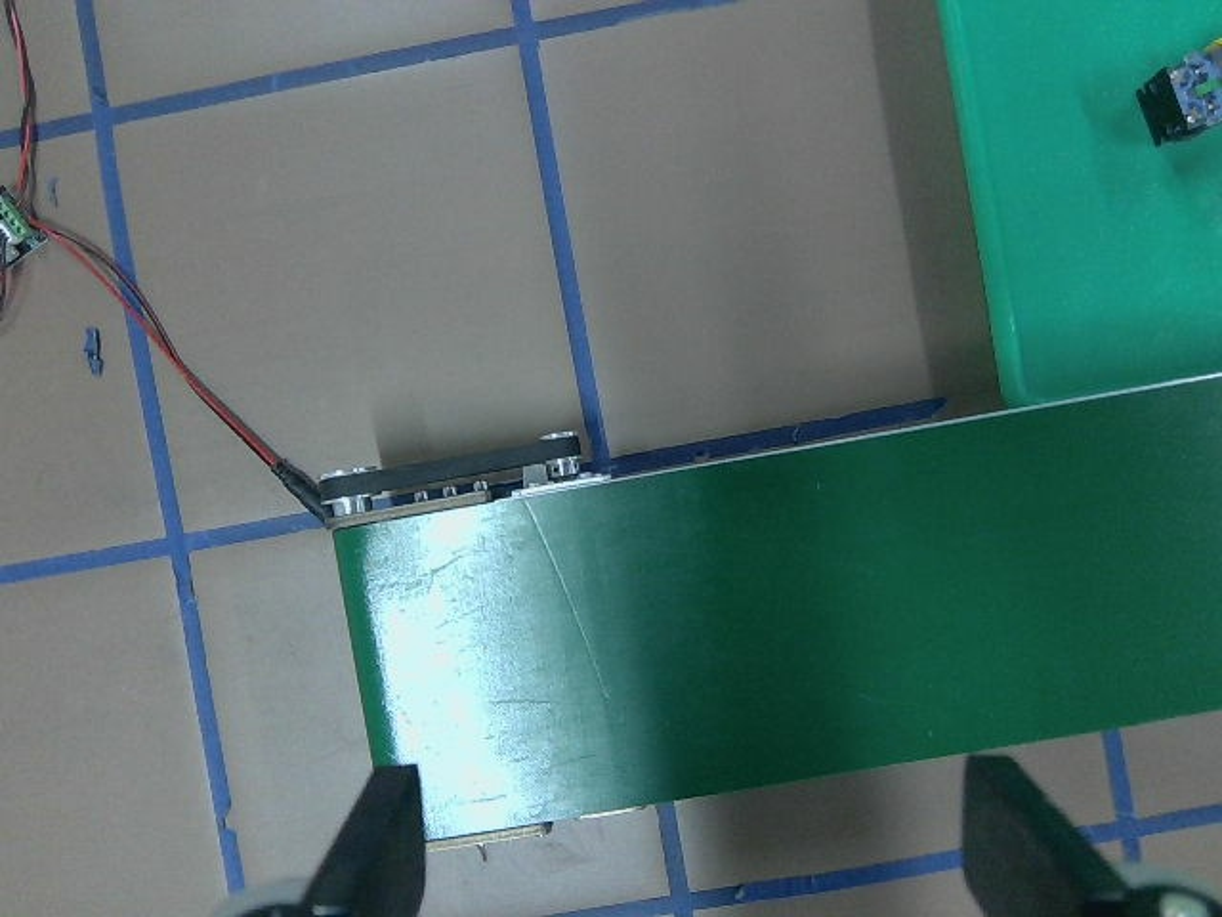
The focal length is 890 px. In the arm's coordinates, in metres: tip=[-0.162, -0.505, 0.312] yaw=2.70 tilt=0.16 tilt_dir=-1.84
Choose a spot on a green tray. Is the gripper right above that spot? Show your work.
Green tray: pixel (1096, 218)
Spot straight below the gripper: (663, 608)
Error right in the picture ≈ 0.237 m
Error up in the picture ≈ 0.194 m
Picture right, in the arm's axes = (cos(yaw), sin(yaw)) = (cos(2.70), sin(2.70)) = (-0.904, 0.427)
Picture up, in the arm's axes = (-sin(yaw), cos(yaw)) = (-0.427, -0.904)
Move = error right × picture right + error up × picture up = 0.237 × (-0.904, 0.427) + 0.194 × (-0.427, -0.904) = (-0.297, -0.074) m
Goal = tip + move = (-0.162, -0.505) + (-0.297, -0.074) = (-0.459, -0.579) m
Length of the move = √((-0.297)² + (-0.074)²) = 0.306 m
Lined up (within 0.02 m)? 0.306 ≥ 0.02, so no
